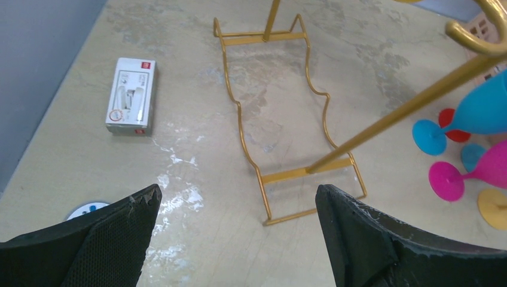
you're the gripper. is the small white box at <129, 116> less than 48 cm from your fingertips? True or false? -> true
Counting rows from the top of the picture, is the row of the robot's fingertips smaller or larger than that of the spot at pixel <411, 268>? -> smaller
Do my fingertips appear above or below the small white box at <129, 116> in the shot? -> below
